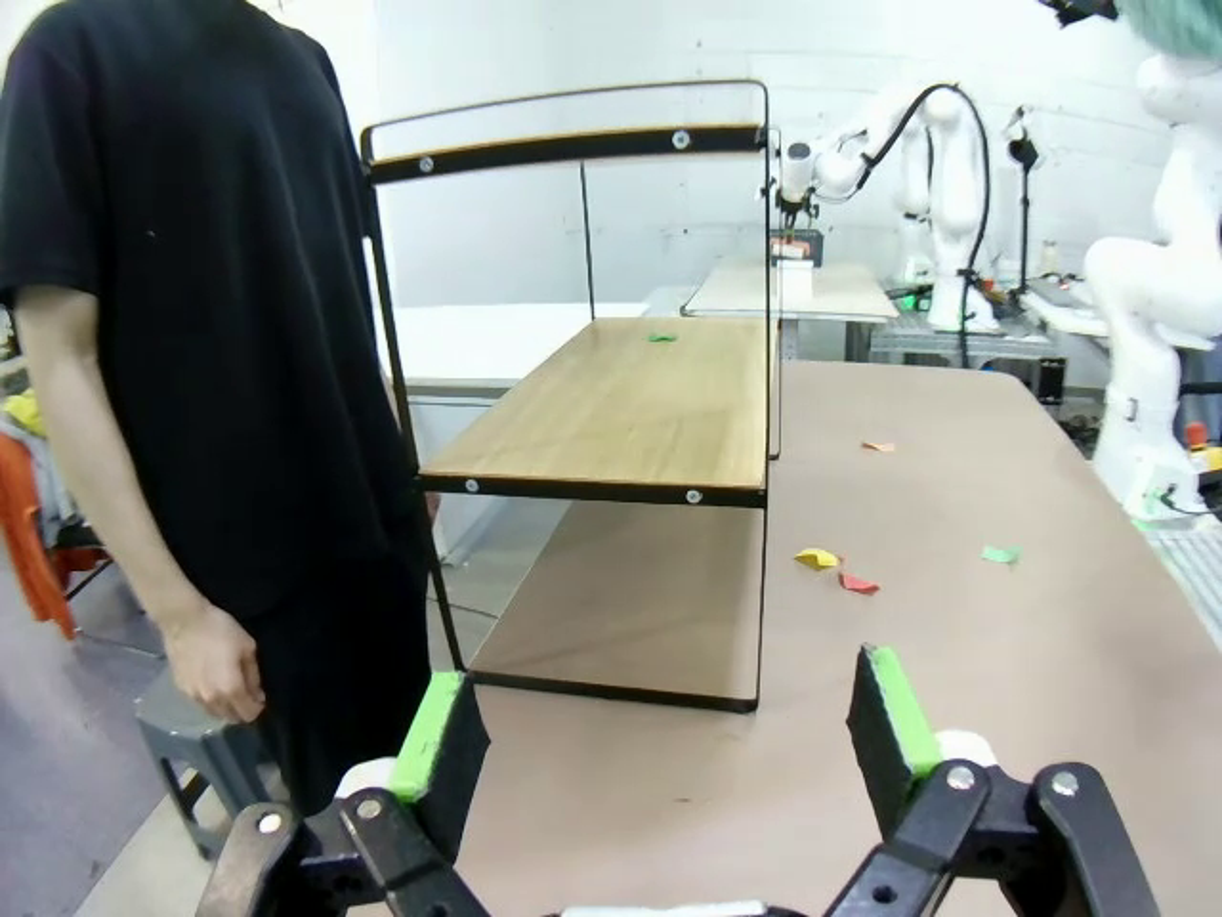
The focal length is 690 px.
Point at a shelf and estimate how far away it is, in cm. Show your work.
Pixel: (631, 398)
Edge pixels: (494, 401), (767, 414)
Size in pixels = √((767 − 494)² + (414 − 401)²) = 273 px
Physical size ≈ 19.2 cm
Depth = focal length × physical size ÷ size in pixels = 690 × 19.2 ÷ 273 = 48.5 cm
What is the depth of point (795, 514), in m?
0.643
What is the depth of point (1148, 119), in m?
2.519
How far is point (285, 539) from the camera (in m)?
0.578
